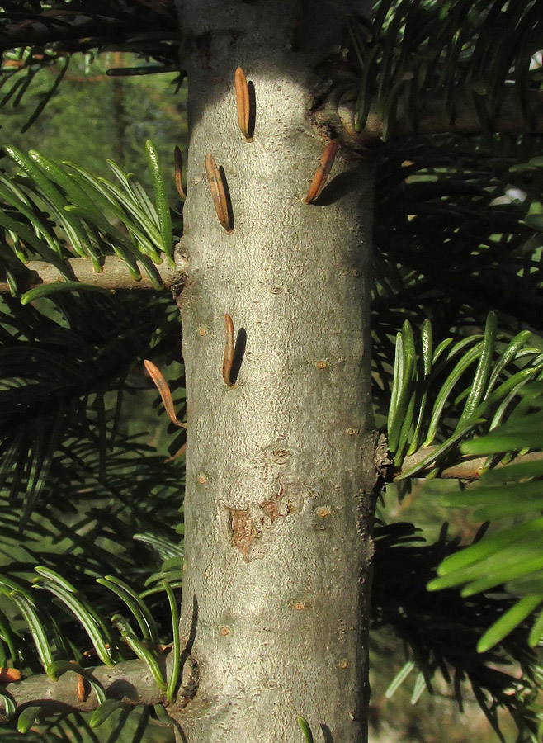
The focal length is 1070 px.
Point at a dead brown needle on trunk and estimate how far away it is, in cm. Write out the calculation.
Location: (218, 192)
Edge pixels: (208, 152), (228, 232)
Apparent size = sqrt((228 - 208)^2 + (232 - 152)^2) = 82 px
Real size: about 1.8 cm
Distance from the camera = focal length * real size / apparent size = 1070 * 1.8 / 82 = 23.5 cm
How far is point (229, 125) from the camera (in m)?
0.24
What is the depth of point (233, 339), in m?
0.23
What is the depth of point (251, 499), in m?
0.23
